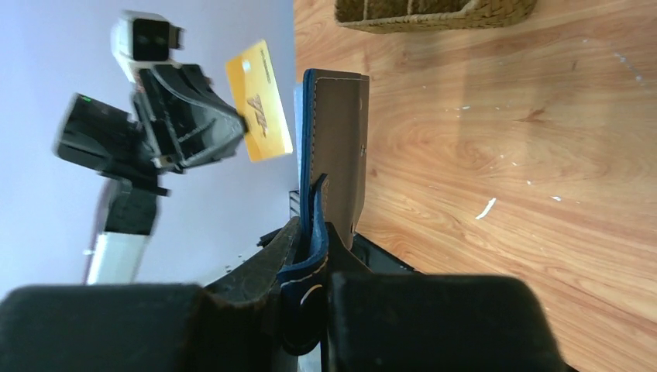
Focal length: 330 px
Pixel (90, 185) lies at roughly 71.4 centimetres from the camera.
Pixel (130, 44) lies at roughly 31.2 centimetres from the camera.
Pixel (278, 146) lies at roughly 26.0 centimetres from the camera.
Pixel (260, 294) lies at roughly 7.0 centimetres from the camera.
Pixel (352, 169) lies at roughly 15.9 centimetres from the camera.
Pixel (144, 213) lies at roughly 40.2 centimetres from the camera.
